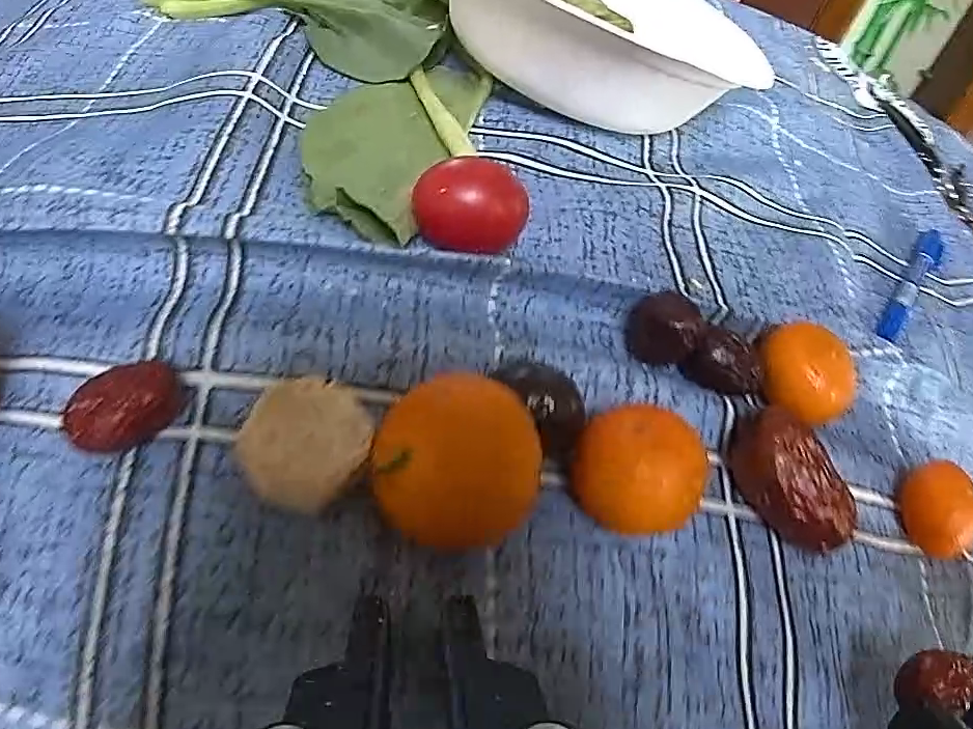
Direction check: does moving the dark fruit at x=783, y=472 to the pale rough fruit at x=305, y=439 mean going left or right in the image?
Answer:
left
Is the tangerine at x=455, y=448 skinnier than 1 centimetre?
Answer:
no
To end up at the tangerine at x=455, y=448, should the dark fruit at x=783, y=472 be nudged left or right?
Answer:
left
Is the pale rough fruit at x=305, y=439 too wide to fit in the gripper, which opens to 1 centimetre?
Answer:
yes
